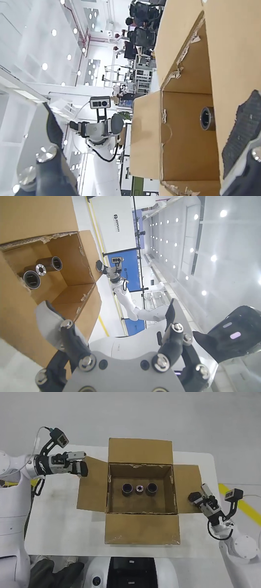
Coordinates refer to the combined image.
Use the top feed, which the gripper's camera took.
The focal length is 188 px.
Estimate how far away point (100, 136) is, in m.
0.554
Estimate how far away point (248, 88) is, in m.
0.126
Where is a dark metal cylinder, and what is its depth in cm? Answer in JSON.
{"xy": [207, 118], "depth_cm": 42.8}
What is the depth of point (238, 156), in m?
0.078
